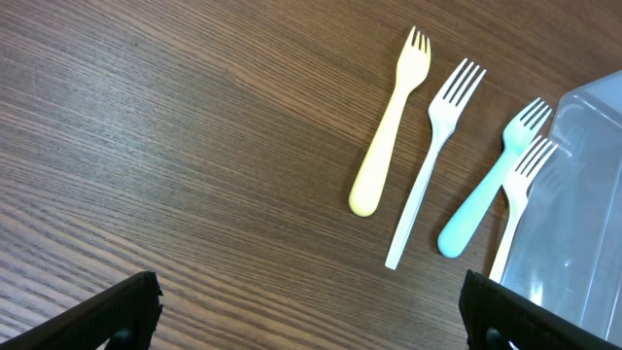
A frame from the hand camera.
Question: Consider two statements: the blue fork located at 486,194 is to the right of the yellow fork located at 386,126, and the blue fork located at 486,194 is to the left of the yellow fork located at 386,126. Which statement fails, the first claim or the second claim?
1) the second claim
2) the first claim
Answer: 1) the second claim

Question: Sweeping the blue fork located at 486,194 farther from the yellow fork located at 386,126: fingers go on which side of the blue fork located at 486,194, right or left, in the camera view?
1) left
2) right
Answer: 1) left

Question: From the camera's view, which side of the white fork located at 431,157, right or left, is farther from the gripper?
1) left
2) right
Answer: 2) right

